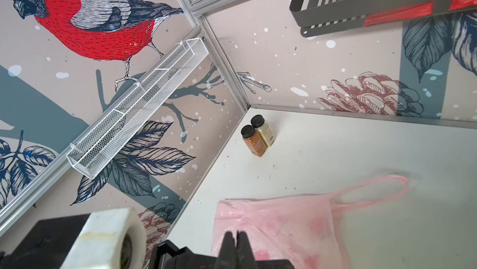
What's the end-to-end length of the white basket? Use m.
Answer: 0.452
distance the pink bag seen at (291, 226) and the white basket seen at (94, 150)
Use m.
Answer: 0.506
